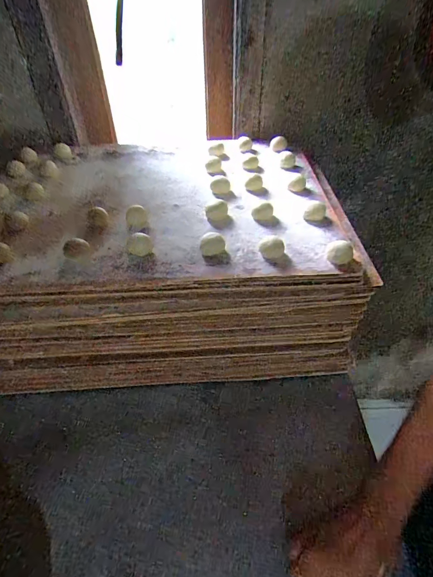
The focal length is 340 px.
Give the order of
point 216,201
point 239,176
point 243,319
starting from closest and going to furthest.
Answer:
1. point 243,319
2. point 216,201
3. point 239,176

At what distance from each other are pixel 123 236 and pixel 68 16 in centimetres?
45.8

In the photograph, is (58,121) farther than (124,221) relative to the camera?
Yes

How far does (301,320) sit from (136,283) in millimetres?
233

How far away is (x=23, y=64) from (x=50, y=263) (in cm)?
45.7

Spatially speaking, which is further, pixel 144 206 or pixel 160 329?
pixel 144 206

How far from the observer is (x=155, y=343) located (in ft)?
1.649

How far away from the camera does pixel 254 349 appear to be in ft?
1.710

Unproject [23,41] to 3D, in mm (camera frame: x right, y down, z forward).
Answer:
(-350, -448, 623)

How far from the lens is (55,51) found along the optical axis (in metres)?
0.640

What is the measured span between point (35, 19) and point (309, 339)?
28.74 inches

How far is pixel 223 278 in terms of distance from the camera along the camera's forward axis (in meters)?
0.425

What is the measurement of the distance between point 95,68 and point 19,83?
0.149 m

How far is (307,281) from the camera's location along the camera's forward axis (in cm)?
43.2

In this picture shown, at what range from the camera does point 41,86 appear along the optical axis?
670 mm

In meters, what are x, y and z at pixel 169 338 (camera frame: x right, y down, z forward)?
(-0.068, 0.073, 0.497)

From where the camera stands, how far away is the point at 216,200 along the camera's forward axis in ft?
1.759

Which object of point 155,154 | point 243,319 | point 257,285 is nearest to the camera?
point 257,285

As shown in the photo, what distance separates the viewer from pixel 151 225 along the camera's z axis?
505 mm

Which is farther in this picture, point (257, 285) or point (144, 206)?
point (144, 206)

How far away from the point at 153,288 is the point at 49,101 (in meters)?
0.522

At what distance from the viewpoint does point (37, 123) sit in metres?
0.698

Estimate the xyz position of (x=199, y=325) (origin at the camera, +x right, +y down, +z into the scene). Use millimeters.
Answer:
(-25, 52, 481)
